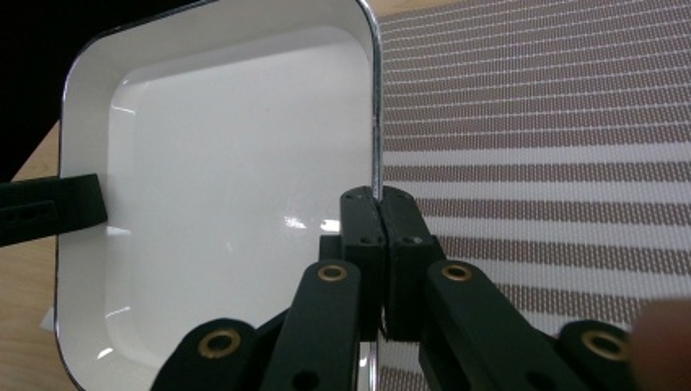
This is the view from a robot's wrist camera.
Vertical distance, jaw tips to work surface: 82 mm
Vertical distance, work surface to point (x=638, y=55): 0 mm
